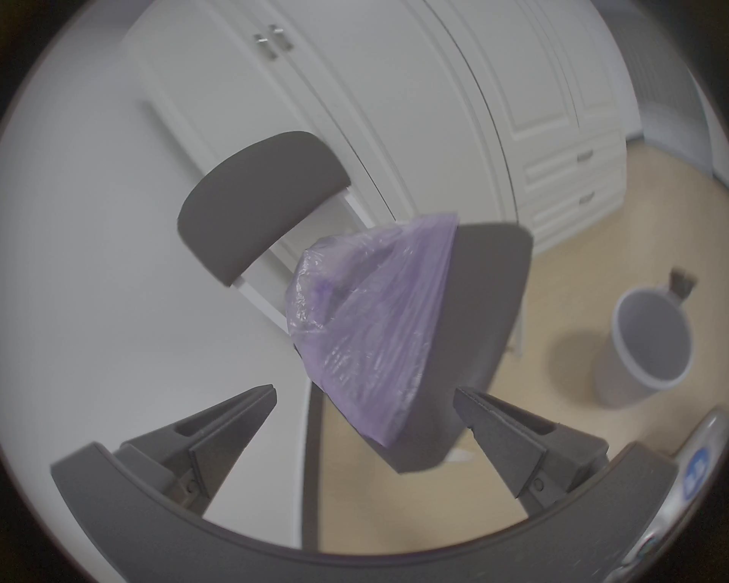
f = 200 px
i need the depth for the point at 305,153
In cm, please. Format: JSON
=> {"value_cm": 38}
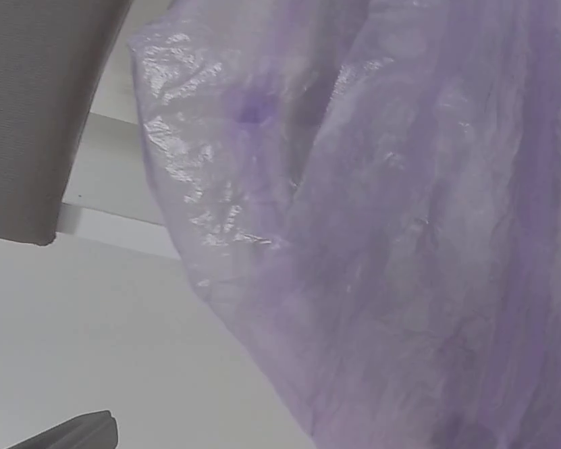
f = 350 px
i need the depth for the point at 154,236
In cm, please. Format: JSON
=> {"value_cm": 28}
